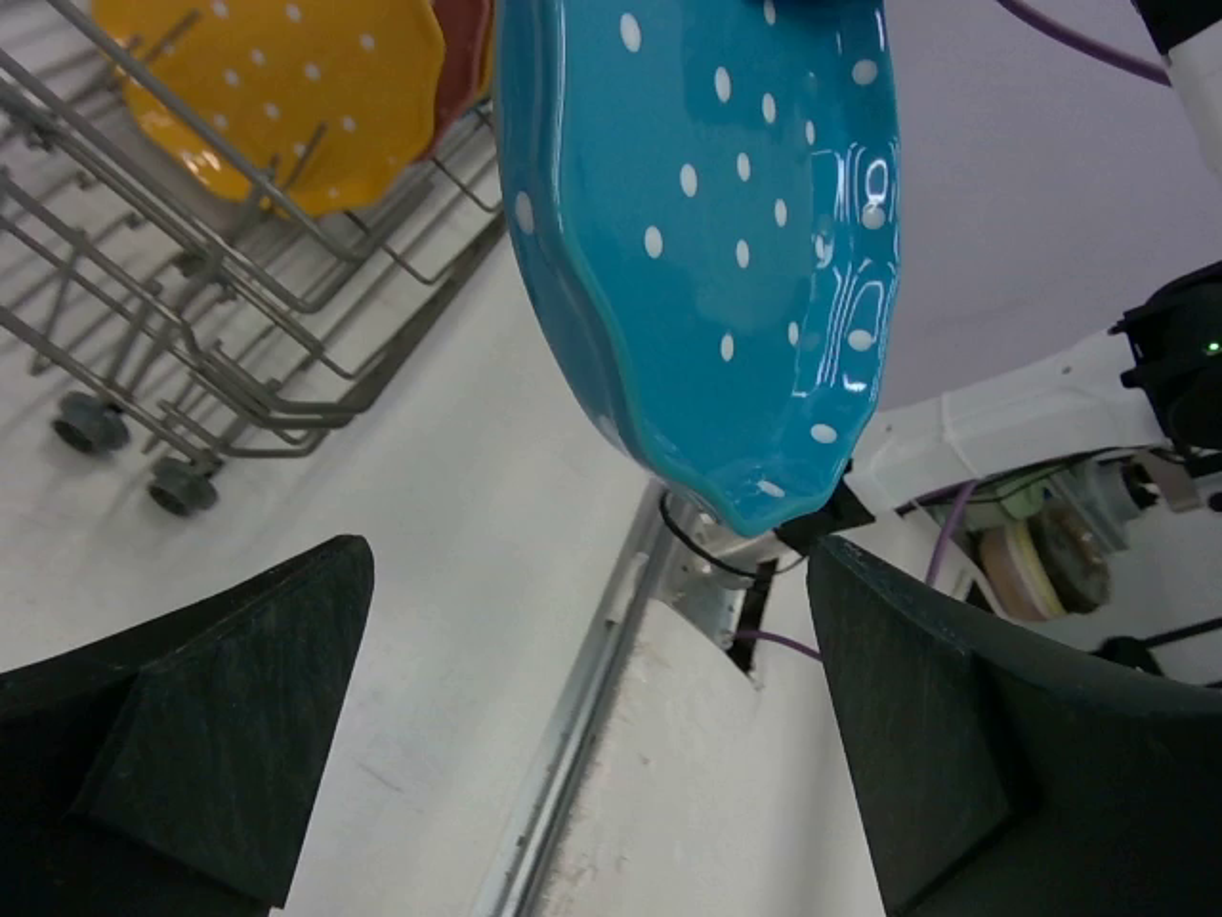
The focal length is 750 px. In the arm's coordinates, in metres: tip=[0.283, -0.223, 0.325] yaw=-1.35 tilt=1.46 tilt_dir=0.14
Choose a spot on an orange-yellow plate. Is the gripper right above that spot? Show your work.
Orange-yellow plate: at (270, 86)
Going straight down, the gripper lands at: (221, 770)
Error right in the picture ≈ -0.088 m, after correcting for the viewing angle (in raw pixels, the point is right of the landing spot)
Error up in the picture ≈ 0.346 m
Picture right, in the arm's axes = (cos(yaw), sin(yaw)) = (cos(-1.35), sin(-1.35)) = (0.219, -0.976)
Picture up, in the arm's axes = (-sin(yaw), cos(yaw)) = (0.976, 0.219)
Move = error right * picture right + error up * picture up = -0.088 * (0.219, -0.976) + 0.346 * (0.976, 0.219) = (0.318, 0.162) m
Goal = tip + move = (0.283, -0.223) + (0.318, 0.162) = (0.601, -0.061) m
Length of the move = sqrt(0.318^2 + 0.162^2) = 0.357 m
Lined up (within 0.02 m)? 0.357 >= 0.02, so no
